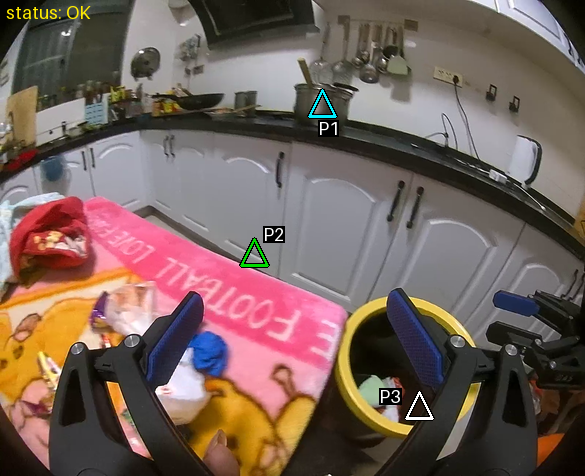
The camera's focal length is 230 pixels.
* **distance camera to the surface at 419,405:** 32.3cm
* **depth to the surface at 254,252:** 101.1cm
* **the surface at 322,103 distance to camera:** 72.9cm
